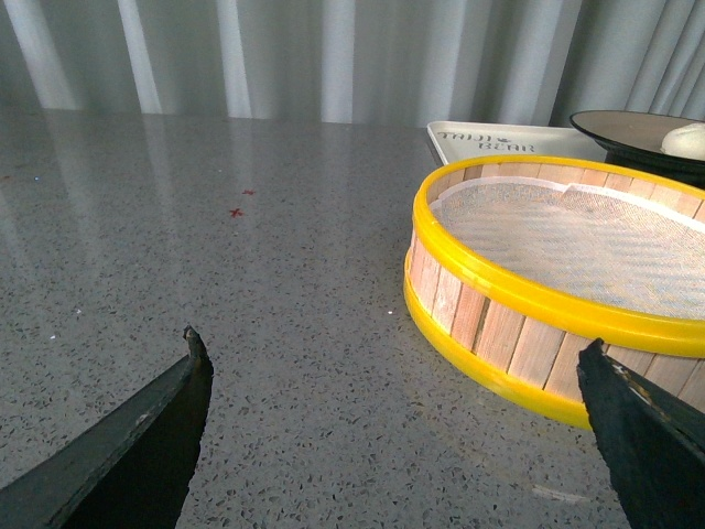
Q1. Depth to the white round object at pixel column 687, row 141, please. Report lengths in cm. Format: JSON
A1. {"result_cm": 41.9}

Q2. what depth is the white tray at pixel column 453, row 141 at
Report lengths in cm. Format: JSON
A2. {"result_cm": 64.4}

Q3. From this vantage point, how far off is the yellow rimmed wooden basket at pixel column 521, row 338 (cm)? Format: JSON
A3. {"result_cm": 20.8}

